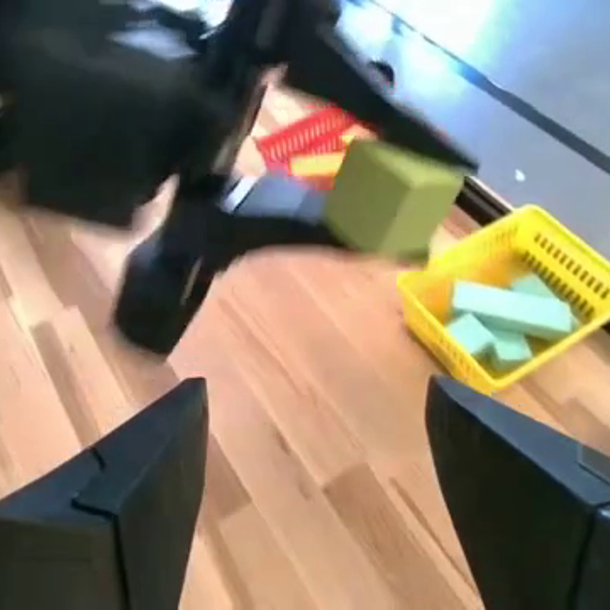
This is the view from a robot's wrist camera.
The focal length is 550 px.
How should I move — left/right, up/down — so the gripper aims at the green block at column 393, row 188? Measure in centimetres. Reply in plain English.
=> The offset is 3.5 centimetres right and 2.5 centimetres up.
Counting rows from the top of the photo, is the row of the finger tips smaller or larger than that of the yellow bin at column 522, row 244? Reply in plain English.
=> The row number is larger for the finger tips.
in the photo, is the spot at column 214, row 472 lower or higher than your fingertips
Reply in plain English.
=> The spot at column 214, row 472 is lower in the photo.
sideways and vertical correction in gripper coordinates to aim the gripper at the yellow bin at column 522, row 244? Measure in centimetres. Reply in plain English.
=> The alignment correction needed for the yellow bin at column 522, row 244 in the gripper's frame is 20.8 centimetres right and 6.2 centimetres down.
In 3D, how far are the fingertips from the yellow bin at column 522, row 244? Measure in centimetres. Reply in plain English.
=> Roughly 43.2 centimetres.
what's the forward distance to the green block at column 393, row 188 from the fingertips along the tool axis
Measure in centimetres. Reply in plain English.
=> 11.3 centimetres.
